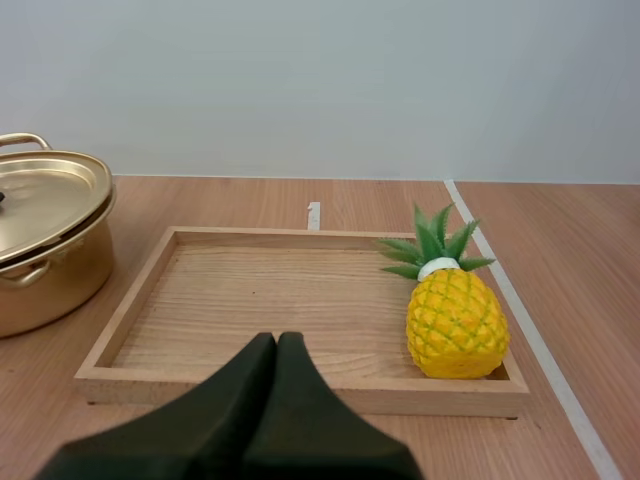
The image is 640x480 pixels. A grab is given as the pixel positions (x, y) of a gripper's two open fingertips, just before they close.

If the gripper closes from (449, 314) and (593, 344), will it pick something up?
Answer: No

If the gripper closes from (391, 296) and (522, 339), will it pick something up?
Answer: Yes

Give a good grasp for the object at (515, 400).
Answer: [[395, 295], [519, 339]]

